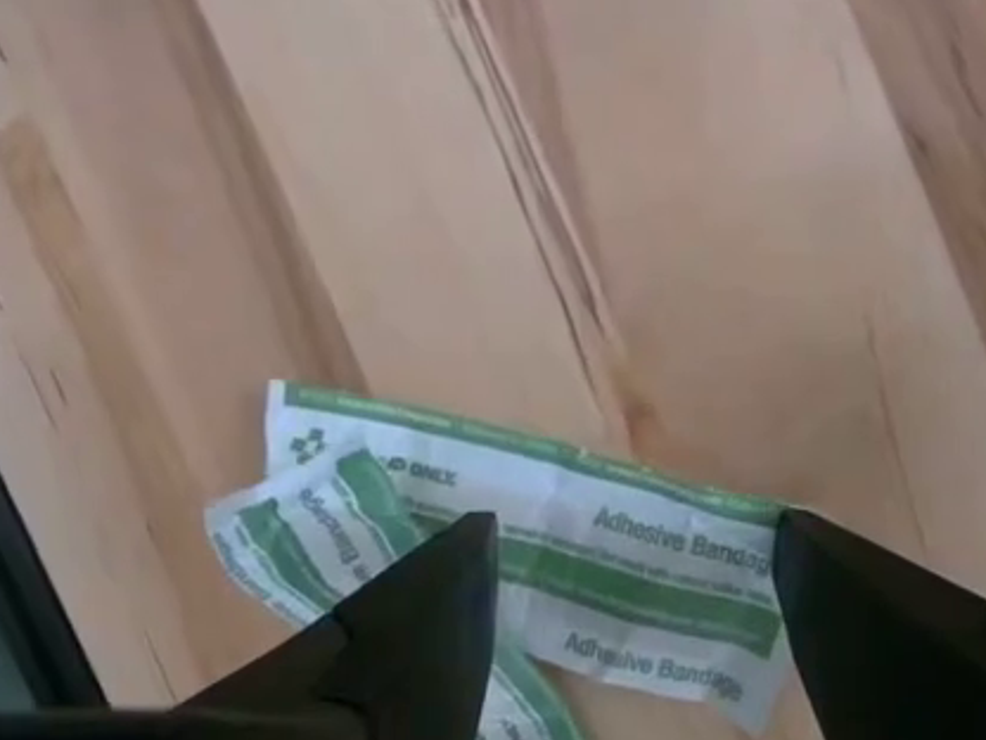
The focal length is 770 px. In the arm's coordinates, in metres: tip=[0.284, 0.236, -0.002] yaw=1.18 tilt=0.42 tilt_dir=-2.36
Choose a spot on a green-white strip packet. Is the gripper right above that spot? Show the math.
Green-white strip packet: pixel (311, 530)
Where the gripper would land: (663, 523)
Gap right in the picture ≈ -0.061 m
Gap up in the picture ≈ -0.008 m
Picture right, in the arm's axes = (cos(yaw), sin(yaw)) = (cos(1.18), sin(1.18)) = (0.381, 0.925)
Picture up, in the arm's axes = (-sin(yaw), cos(yaw)) = (-0.925, 0.381)
Move = gap right × picture right + gap up × picture up = -0.061 × (0.381, 0.925) + (-0.008) × (-0.925, 0.381) = (-0.016, -0.059) m
New position = tip + move = (0.284, 0.236) + (-0.016, -0.059) = (0.268, 0.177) m
Distance to move = √((-0.016)² + (-0.059)²) = 0.061 m
Lined up (within 0.02 m)? 0.061 ≥ 0.02, so no
